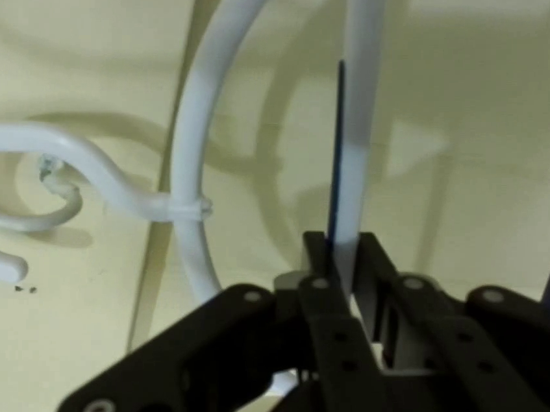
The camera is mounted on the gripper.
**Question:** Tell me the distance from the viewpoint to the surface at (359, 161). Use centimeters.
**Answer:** 15.2cm

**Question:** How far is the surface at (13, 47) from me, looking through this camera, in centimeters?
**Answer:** 16.4cm

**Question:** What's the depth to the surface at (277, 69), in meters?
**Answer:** 0.210m

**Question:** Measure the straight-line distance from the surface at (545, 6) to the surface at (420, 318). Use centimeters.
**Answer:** 20.6cm

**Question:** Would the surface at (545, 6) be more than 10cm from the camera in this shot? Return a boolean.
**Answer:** true

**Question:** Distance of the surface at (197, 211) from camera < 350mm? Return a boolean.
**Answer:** true

